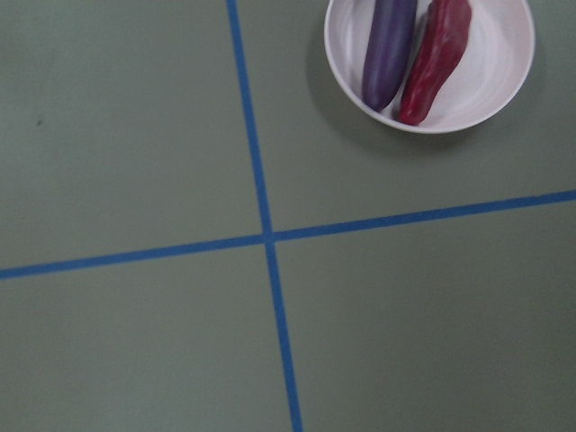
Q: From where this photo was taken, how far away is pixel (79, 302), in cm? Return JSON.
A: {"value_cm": 41.6}
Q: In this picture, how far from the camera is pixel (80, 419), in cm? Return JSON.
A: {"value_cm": 40.9}
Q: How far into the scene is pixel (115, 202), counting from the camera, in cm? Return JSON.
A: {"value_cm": 42.2}
